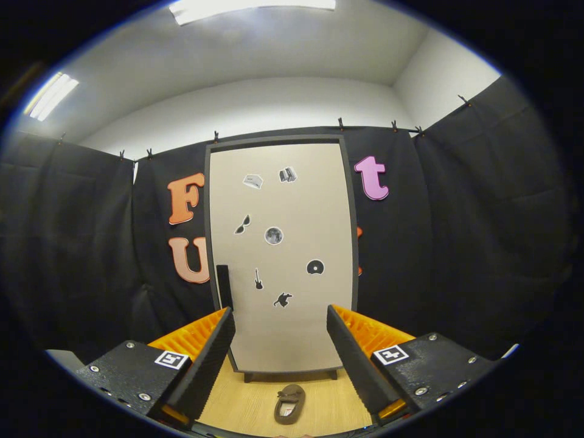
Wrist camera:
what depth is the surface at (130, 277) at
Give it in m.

0.861

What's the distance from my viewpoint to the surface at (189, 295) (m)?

0.974

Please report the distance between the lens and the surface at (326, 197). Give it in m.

0.463

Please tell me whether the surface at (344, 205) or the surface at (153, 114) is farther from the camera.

surface at (153, 114)

